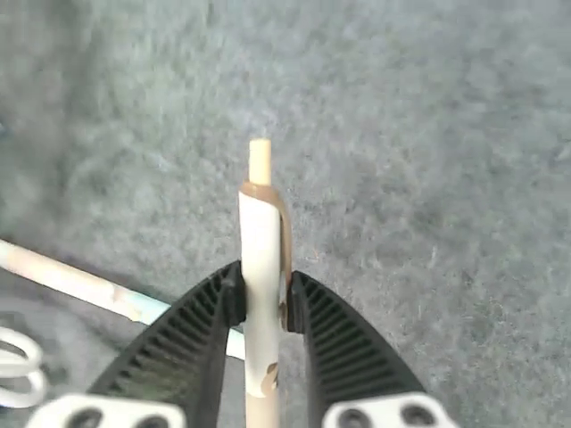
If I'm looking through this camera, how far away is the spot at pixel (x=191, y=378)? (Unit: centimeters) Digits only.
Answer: 8.5
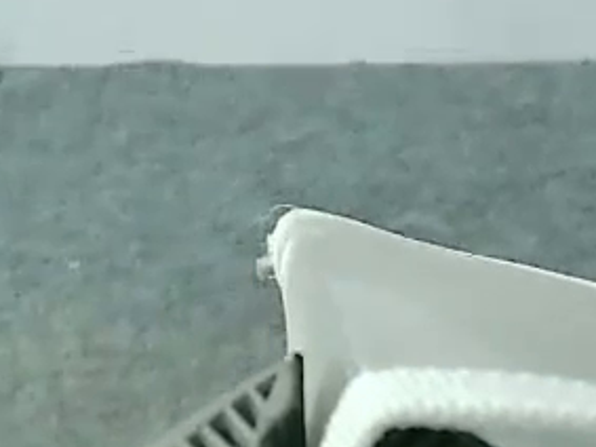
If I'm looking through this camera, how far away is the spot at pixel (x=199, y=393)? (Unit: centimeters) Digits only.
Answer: 35.4
